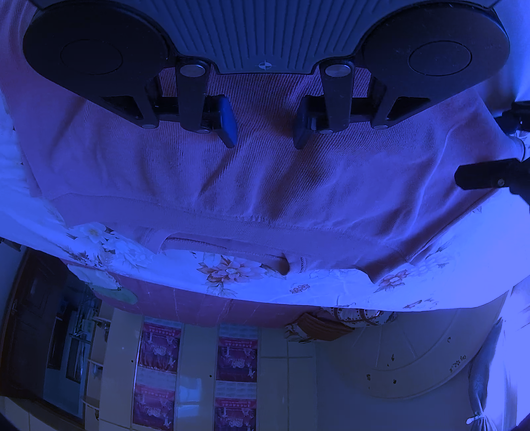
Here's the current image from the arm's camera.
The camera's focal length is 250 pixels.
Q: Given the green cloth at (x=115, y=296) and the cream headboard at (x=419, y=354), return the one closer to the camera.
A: The nearer one is the cream headboard.
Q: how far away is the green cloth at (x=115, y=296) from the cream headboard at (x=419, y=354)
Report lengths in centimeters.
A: They're about 176.9 centimeters apart.
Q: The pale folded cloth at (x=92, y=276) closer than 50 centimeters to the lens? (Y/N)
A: N.
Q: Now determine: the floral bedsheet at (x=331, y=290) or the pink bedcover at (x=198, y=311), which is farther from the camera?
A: The pink bedcover, I'd say.
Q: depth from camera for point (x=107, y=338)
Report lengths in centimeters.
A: Maybe 192.6 centimeters.
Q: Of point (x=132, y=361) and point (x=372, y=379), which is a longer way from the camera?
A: Point (x=132, y=361), I'd say.
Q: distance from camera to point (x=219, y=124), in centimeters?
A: The camera is 9.7 centimeters from point (x=219, y=124).
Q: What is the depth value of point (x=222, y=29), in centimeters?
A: Roughly 4.3 centimeters.
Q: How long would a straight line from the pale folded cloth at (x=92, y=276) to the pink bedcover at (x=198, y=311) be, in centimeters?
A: My estimate is 64.3 centimeters.
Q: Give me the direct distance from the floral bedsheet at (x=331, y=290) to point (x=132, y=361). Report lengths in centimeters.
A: Somewhere around 229.7 centimeters.
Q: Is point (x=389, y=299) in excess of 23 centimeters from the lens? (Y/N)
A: Y.
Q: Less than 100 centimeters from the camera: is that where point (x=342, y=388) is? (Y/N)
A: N.
